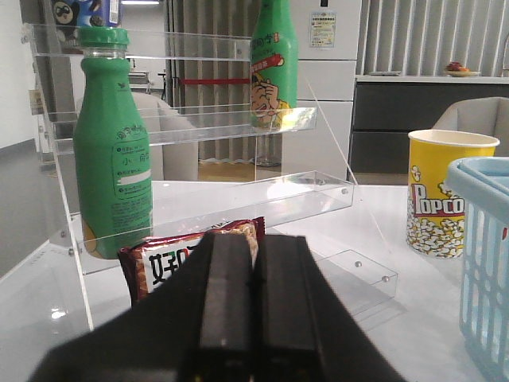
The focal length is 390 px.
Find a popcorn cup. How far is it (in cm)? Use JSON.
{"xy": [435, 216], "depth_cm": 57.5}
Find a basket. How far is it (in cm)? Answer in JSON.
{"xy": [479, 179], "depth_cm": 33.5}
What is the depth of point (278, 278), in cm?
9.1
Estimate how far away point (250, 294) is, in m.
0.088
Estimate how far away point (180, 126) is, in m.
0.458
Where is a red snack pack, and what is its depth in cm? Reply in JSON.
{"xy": [149, 262], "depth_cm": 33.0}
